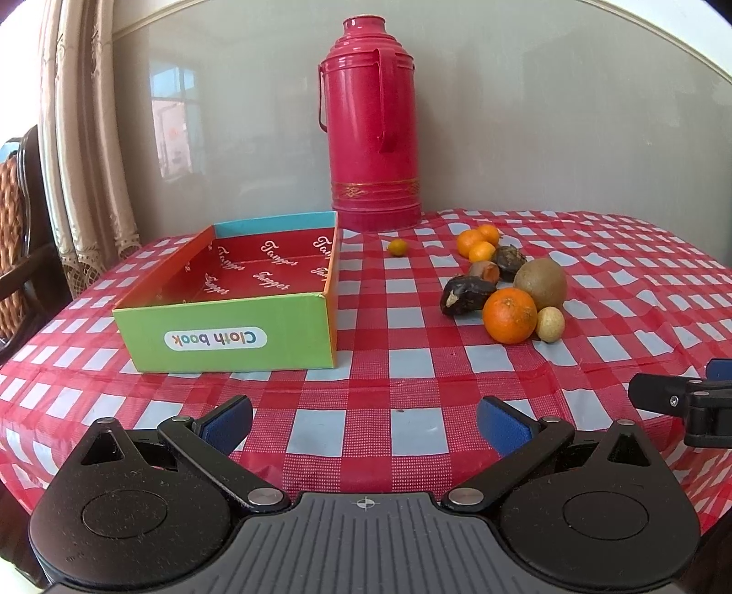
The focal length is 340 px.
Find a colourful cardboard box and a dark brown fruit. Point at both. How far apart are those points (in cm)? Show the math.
Colourful cardboard box: at (280, 318), depth ≈ 20.8 cm
Dark brown fruit: at (466, 294), depth ≈ 25.8 cm
Gap across the image ≈ 13.2 cm
Depth gap = 25.8 − 20.8 = 5.0 cm
Distance = √(gap across the image² + depth gap²) = √(13.2² + 5.0²) = 14.1 cm
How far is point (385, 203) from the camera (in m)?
0.495
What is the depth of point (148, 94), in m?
0.509
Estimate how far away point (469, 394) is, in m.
0.202
